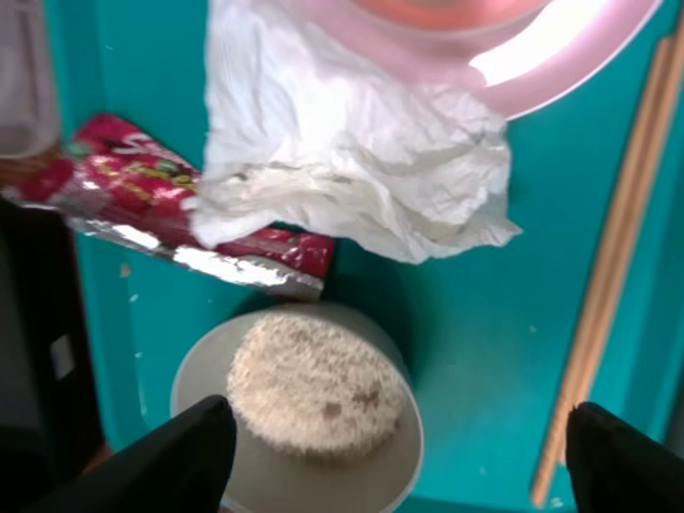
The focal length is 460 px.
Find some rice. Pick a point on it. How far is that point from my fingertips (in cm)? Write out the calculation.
Where the fingertips would meet: at (399, 421), depth ≈ 9.5 cm
Rice: at (318, 399), depth ≈ 23.8 cm
Ahead = object depth - fingertip depth = 23.8 - 9.5 = 14.3 cm
Right of the fingertips ≈ -4.3 cm
Down from the fingertips ≈ 3.9 cm
Distance = sqrt(ahead^2 + right^2 + down^2) = sqrt(14.3^2 + (-4.3)^2 + 3.9^2) = 15.4 cm
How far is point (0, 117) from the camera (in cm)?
23.1
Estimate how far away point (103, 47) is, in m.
0.22
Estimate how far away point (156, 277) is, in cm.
25.0
